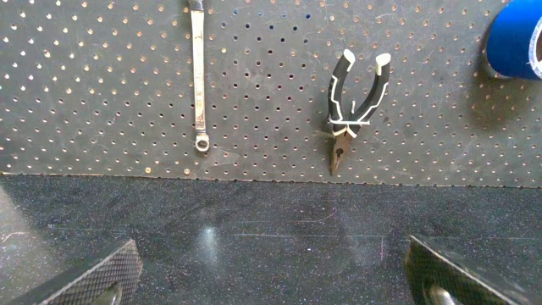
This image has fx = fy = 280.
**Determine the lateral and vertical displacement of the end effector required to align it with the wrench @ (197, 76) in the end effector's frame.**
left 94 mm and up 12 mm

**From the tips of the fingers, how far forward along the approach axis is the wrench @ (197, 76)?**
~247 mm

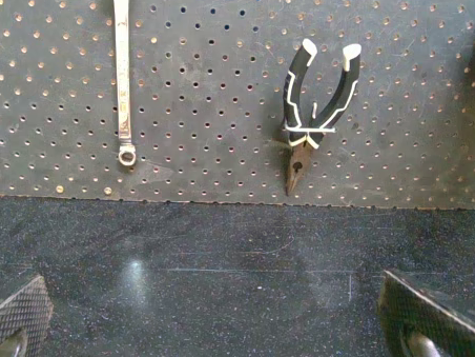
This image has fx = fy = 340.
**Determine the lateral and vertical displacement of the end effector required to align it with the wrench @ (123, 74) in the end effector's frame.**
left 92 mm and up 11 mm

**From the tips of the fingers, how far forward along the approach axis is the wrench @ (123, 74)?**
~248 mm

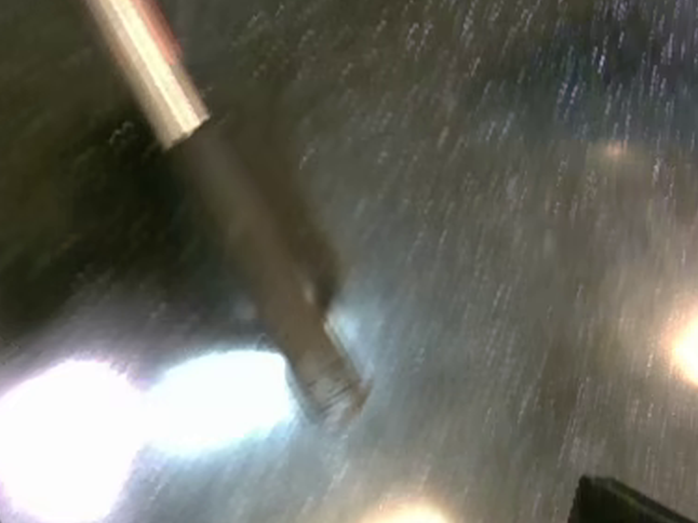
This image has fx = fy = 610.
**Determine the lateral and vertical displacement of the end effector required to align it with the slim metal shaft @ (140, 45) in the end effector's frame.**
left 35 mm and up 59 mm

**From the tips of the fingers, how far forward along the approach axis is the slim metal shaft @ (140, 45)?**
~78 mm

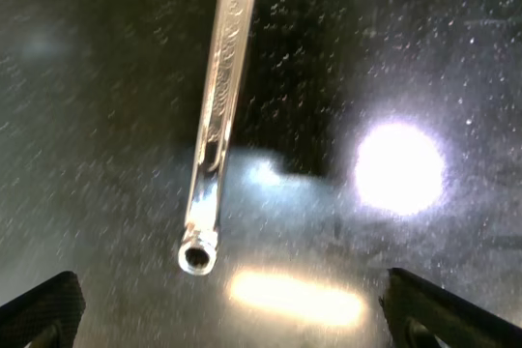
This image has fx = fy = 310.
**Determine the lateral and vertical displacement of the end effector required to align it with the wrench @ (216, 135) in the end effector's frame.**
left 6 mm and up 34 mm

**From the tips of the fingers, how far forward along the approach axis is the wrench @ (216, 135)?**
~46 mm

